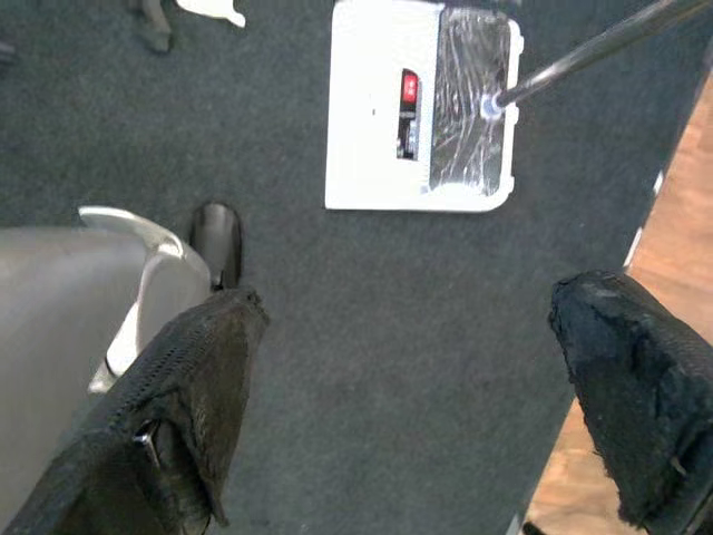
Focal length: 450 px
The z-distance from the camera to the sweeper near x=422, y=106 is 62.0 centimeters.
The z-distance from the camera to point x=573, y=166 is 70.9 centimeters.
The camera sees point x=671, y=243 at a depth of 77.1 centimeters.
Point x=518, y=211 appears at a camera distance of 70.8 centimeters.
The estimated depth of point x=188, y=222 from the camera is 62.7 centimeters.
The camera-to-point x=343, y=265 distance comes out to 67.3 centimeters.
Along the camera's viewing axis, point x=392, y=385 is 72.2 centimeters out.
